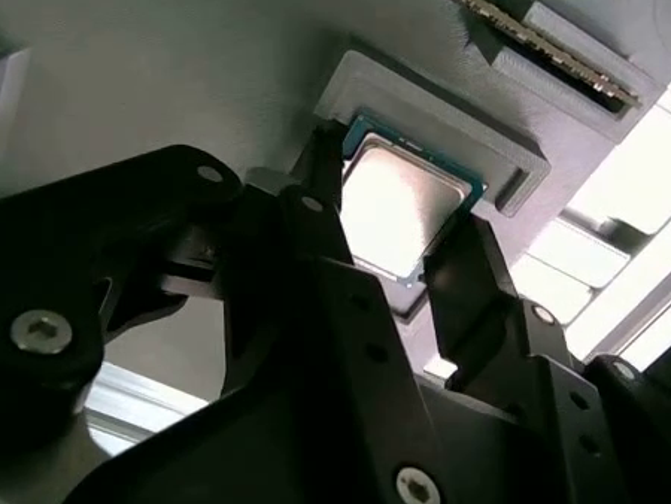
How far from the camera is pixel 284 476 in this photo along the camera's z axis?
69mm

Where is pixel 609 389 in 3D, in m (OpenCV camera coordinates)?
(0.051, 0.026, 0.108)

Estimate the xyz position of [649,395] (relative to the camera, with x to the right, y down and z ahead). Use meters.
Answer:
(0.058, 0.027, 0.108)

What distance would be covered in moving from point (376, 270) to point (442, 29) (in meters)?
0.064

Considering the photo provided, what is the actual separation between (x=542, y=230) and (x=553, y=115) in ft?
0.114

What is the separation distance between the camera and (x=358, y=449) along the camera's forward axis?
0.220ft

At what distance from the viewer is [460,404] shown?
0.295 ft

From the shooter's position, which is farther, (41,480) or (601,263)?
(601,263)

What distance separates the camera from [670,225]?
0.174 meters

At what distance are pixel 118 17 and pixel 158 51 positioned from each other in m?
0.012

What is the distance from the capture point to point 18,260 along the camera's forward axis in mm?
78

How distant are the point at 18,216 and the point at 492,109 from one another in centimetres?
11.1

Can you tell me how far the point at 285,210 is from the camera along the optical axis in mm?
110

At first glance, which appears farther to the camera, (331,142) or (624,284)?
(624,284)

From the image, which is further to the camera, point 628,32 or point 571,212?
point 571,212

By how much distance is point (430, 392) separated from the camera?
88mm

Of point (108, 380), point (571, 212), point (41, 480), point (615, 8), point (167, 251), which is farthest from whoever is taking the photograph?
point (108, 380)

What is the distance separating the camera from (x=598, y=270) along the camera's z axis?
0.602 ft

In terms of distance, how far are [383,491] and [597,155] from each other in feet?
0.404

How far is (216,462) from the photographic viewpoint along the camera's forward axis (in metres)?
0.067

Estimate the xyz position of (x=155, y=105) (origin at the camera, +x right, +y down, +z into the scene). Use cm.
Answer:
(-4.6, -3.8, 15.2)

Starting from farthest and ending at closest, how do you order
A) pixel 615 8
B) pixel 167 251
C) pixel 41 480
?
pixel 615 8
pixel 167 251
pixel 41 480

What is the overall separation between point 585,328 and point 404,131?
102 millimetres
